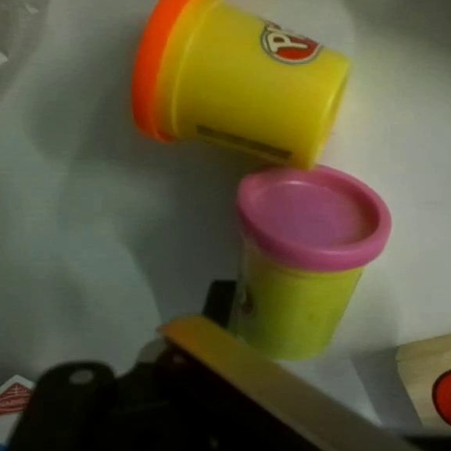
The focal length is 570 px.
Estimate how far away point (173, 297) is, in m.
0.256
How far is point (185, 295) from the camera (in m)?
0.253
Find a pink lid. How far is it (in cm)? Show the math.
Pixel: (314, 215)
Edge pixels: (241, 218), (390, 218)
Size in pixels = 390 - 241 = 149 px
Physical size ≈ 4.9 cm
Distance = focal length * physical size / size in pixels = 570 * 4.9 / 149 = 18.7 cm
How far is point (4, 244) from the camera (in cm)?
28.4
